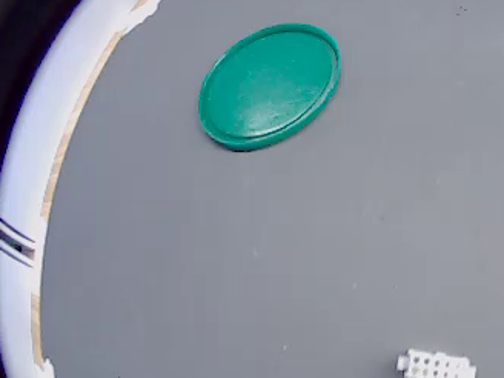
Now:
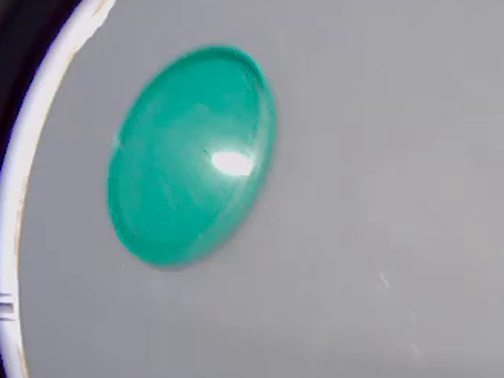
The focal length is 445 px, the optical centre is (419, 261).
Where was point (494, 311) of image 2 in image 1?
[486, 159]
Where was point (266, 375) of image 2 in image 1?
[330, 212]
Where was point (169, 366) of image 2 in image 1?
[242, 223]
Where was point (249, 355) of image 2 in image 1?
[317, 199]
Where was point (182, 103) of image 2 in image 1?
[263, 55]
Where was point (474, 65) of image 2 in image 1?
[458, 33]
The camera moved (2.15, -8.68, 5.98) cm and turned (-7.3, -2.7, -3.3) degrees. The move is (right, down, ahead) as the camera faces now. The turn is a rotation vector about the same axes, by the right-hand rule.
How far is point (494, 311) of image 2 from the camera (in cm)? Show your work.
In image 1: (486, 159)
Lens distortion: small
Corrected for the turn = (486, 159) rotated by (7.3, 2.7, 3.3) degrees = (518, 101)
Parallax in y = 101 - 311 = -210 px
Pixels from centre = 101 - 261 = -160 px
Depth = (focal length * move down - pixels from centre * move ahead) / parallax = (445 * (-8.68) - (-160) * 5.98) / (-210) = (-3862.6 - (-956.8)) / (-210) = -2905.8 / (-210) = 13.8 cm
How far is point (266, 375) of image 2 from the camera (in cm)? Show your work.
In image 1: (330, 212)
Lens distortion: too large to triangulate
Depth ~ 13.2 cm
